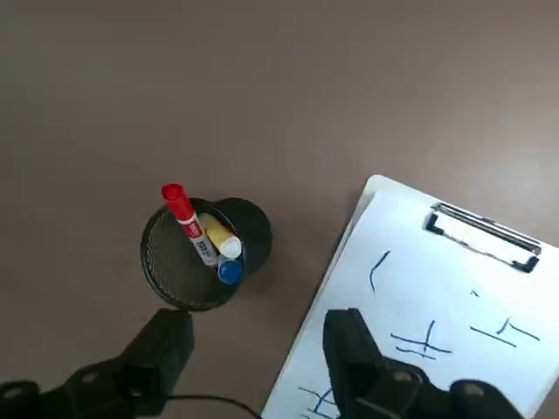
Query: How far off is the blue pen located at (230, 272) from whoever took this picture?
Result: 222 mm
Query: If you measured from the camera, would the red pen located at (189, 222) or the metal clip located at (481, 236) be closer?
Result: the red pen
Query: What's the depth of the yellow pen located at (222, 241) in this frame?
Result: 235 mm
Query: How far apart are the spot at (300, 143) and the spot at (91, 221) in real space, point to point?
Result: 262 mm
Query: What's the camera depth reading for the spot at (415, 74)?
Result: 306 mm
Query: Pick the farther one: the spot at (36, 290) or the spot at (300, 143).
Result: the spot at (36, 290)
